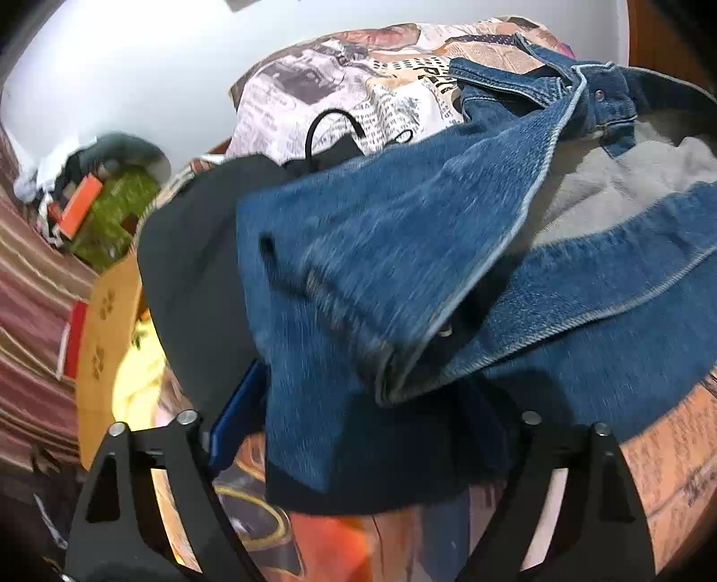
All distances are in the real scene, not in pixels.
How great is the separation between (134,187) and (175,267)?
4.318 feet

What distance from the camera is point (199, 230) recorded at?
20.9cm

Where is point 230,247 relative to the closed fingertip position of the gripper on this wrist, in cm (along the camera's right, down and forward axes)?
(-10.0, -6.8, 6.7)

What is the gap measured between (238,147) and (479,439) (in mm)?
409

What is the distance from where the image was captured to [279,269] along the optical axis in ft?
0.400

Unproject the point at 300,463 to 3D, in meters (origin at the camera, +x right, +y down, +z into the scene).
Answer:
(-0.023, 0.069, 0.092)

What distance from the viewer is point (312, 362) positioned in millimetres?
106

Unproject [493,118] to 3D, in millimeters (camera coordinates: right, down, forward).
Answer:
(89, -113, 140)

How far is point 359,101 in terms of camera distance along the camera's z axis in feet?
0.956

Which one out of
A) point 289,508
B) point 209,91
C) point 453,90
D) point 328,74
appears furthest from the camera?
point 209,91

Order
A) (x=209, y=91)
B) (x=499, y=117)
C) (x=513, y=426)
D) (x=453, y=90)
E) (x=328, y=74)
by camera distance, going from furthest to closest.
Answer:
(x=209, y=91) → (x=328, y=74) → (x=453, y=90) → (x=499, y=117) → (x=513, y=426)

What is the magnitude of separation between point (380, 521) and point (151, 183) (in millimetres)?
1644

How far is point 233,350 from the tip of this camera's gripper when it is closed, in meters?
0.077

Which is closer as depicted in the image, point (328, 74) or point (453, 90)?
point (453, 90)

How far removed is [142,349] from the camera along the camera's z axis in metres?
0.219

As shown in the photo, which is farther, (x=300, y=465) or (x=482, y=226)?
(x=300, y=465)

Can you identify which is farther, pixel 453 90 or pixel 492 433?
pixel 453 90

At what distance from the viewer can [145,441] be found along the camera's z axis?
0.054 metres

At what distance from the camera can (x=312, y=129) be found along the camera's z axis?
0.250 metres

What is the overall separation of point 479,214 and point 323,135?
284mm

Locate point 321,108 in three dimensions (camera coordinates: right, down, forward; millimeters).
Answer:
(-49, -237, 302)

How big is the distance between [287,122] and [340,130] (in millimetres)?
78

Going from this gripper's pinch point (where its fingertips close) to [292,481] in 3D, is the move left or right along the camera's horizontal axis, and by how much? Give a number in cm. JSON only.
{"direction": "left", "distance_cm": 2.6}

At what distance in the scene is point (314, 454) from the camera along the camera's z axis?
0.305 feet

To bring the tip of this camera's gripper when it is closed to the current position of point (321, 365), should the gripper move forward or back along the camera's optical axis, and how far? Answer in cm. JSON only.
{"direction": "back", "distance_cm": 2.5}

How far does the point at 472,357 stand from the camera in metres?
0.092

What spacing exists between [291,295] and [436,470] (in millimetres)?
95
